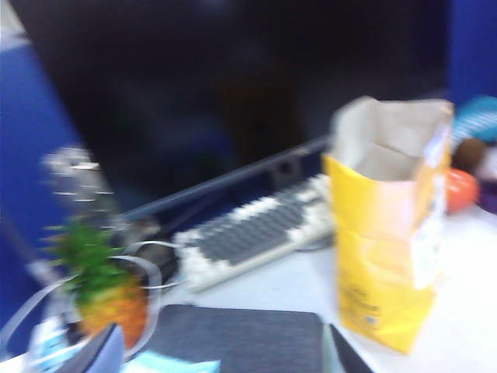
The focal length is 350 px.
How far must the end effector move forward until its tips are level with the bag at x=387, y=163 in cm? Round it. Return JSON.
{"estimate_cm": 33}

left shift needed to align gripper with the bag? Return JSON.
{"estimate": false}

